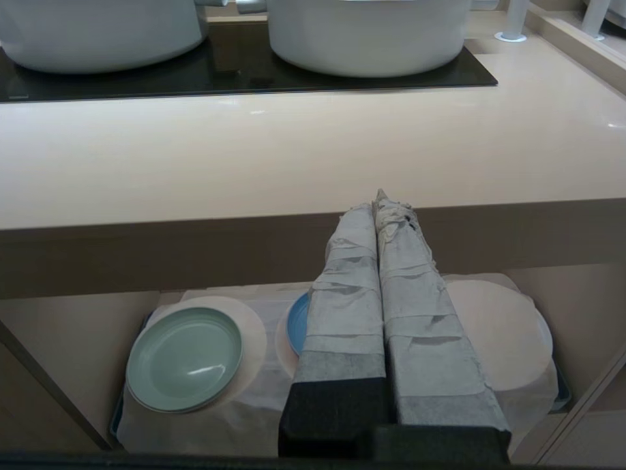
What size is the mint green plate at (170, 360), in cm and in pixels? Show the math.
Real span ≈ 18.7 cm
Edges: (128, 360), (240, 360)
Span in the image = 240 - 128 = 112 px
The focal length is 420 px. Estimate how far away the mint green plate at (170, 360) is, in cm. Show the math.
Depth = focal length × real span / span in the image = 420 × 18.7 / 112 = 70.1 cm
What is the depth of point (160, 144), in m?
0.466
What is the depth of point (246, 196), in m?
0.390
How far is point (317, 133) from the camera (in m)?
0.483
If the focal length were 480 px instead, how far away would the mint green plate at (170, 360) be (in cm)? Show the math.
Depth = focal length × real span / span in the image = 480 × 18.7 / 112 = 80.1 cm
